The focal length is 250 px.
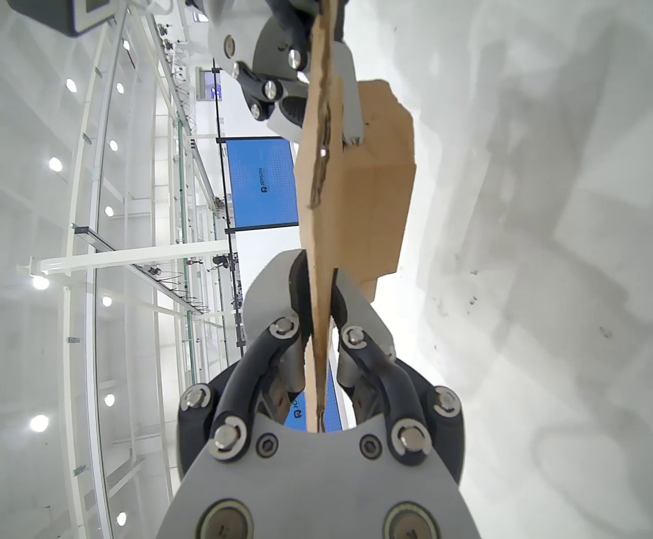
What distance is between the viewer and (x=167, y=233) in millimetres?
5594

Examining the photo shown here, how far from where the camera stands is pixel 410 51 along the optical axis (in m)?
0.194

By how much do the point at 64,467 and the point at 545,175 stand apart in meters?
5.043

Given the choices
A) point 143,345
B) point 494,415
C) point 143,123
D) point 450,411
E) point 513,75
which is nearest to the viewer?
point 450,411

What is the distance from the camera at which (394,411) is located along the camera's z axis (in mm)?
66

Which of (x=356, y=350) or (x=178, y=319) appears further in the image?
(x=178, y=319)

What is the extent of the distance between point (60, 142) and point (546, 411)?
5.983 m

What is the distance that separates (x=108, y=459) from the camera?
362.5 cm

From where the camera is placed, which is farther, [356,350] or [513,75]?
[513,75]

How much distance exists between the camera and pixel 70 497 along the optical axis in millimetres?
2719

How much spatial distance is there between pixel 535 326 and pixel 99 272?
5.163 metres

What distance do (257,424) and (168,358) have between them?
6.696 meters

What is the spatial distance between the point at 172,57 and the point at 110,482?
874.7cm

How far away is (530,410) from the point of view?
0.137 meters

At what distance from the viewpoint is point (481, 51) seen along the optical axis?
0.135 meters

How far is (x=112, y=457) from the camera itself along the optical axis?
12.206ft

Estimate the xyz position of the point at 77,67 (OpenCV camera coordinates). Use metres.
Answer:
(-4.554, -3.940, 4.044)

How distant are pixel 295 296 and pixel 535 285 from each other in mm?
131

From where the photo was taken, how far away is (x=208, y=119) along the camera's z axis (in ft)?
19.425

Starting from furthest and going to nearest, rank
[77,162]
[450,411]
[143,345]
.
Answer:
[143,345], [77,162], [450,411]

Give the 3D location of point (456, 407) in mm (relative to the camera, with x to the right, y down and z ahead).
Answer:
(41, 39, 71)

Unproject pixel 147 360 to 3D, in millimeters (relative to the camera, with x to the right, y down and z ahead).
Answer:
(-3537, 1741, 4917)

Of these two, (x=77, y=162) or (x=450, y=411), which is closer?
(x=450, y=411)
